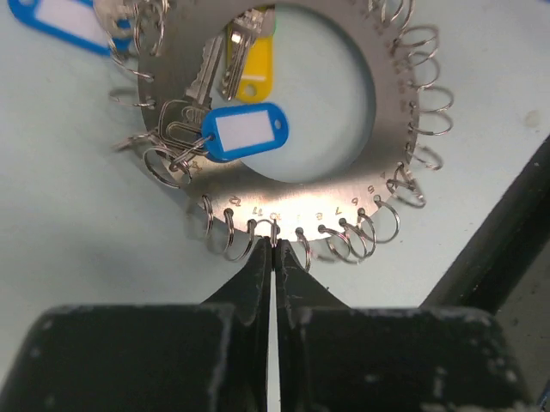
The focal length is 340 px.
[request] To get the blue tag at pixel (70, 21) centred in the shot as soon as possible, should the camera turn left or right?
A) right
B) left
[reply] B
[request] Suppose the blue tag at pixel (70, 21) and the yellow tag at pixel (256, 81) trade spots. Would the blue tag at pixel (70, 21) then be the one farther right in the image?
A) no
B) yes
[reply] B
